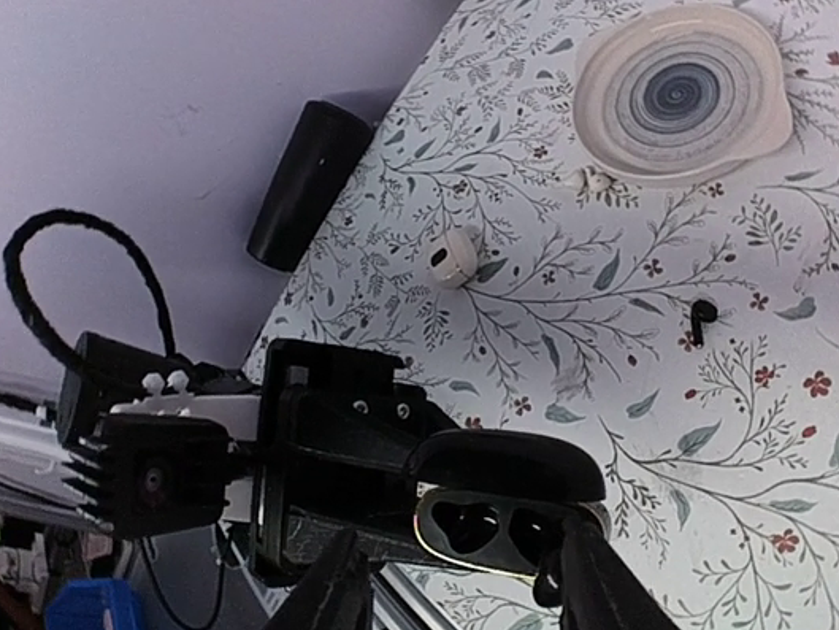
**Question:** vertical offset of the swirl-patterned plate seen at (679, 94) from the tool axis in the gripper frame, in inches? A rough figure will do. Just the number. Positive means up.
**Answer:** 2

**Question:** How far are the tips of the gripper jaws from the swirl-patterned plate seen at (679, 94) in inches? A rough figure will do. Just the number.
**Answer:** 16

